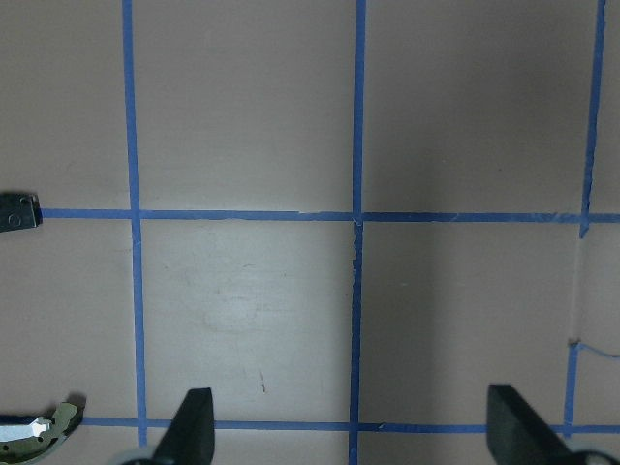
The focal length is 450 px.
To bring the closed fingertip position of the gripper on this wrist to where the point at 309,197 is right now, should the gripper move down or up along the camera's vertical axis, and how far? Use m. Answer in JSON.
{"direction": "up", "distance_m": 0.095}

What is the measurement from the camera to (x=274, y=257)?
48.8cm

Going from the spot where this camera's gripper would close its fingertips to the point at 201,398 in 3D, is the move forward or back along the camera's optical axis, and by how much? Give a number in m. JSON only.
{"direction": "back", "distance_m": 0.024}

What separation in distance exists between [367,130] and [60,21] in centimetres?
33.6

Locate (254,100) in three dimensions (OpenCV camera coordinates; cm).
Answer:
(-6.3, -13.7, 46.8)

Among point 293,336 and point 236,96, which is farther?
point 293,336

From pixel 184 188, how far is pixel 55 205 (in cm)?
14.2

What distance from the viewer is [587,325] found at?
1.614 feet

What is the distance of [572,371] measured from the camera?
49.9cm

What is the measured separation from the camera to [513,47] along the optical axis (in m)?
0.457

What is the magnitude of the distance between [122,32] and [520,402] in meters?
0.491

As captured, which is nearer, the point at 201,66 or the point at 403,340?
the point at 201,66

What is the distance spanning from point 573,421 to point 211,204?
47.3 cm

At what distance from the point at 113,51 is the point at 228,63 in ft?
0.391

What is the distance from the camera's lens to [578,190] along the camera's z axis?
474 millimetres

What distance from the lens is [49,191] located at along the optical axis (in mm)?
482

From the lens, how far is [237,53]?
46.2 centimetres

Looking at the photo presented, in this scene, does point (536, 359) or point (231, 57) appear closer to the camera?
point (231, 57)

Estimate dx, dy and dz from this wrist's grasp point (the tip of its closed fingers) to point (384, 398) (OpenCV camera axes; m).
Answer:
(0.067, 0.130, 0.345)

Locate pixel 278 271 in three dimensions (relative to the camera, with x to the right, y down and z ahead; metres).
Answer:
(-0.039, 0.044, 0.490)

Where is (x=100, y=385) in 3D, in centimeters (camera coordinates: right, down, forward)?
(-24.3, 17.5, 50.9)

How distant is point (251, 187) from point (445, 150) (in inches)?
8.20

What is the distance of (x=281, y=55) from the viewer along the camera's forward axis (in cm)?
46.2

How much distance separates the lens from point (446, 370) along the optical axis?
501mm

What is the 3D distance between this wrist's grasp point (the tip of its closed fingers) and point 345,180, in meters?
0.336
